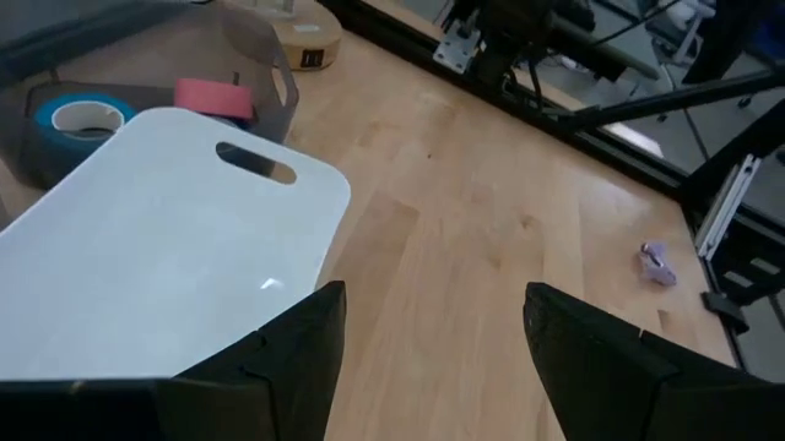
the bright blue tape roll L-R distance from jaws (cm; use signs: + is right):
-23
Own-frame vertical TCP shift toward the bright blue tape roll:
up
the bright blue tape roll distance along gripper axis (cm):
17
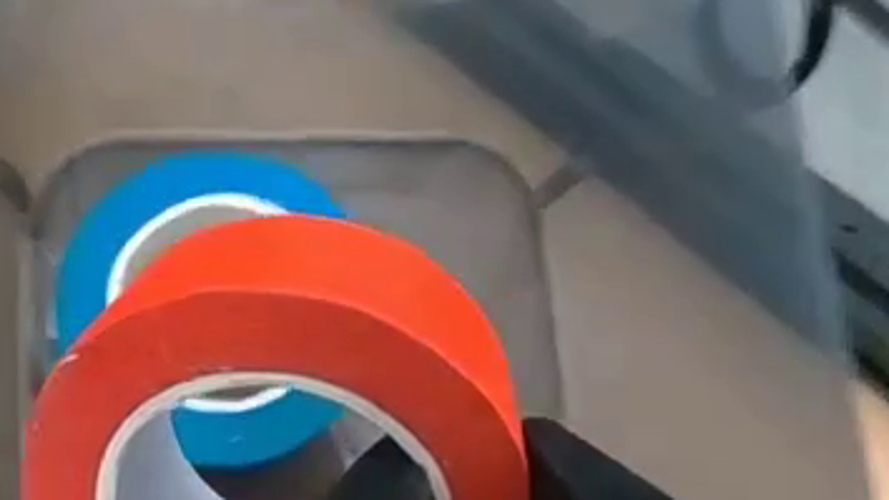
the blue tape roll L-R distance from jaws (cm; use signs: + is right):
-4
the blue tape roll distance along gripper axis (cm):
4
